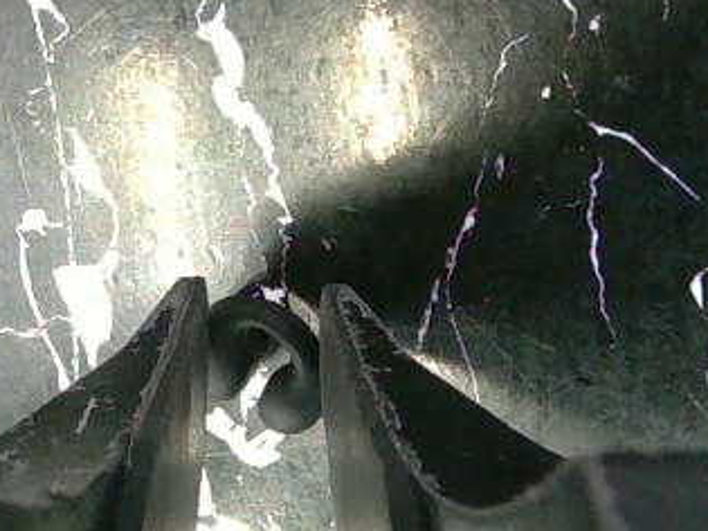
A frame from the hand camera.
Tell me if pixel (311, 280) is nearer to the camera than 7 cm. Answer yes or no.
No.
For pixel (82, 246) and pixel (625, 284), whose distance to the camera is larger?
pixel (82, 246)
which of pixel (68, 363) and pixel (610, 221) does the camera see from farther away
pixel (68, 363)
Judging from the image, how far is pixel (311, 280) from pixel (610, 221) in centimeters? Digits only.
5.1
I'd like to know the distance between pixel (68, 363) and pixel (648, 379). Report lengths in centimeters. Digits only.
11.7
